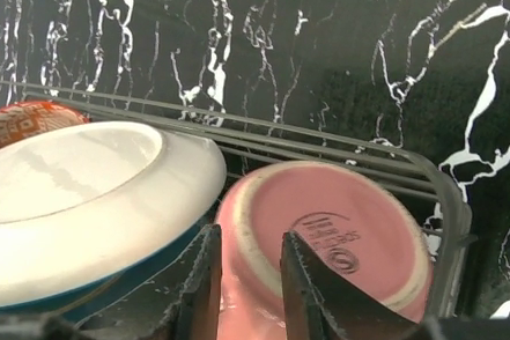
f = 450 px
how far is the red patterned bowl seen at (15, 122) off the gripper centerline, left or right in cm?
left 19.4 centimeters
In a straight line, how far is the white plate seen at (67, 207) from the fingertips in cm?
12.9 centimeters
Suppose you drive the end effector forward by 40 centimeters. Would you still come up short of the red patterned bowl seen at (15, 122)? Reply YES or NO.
NO
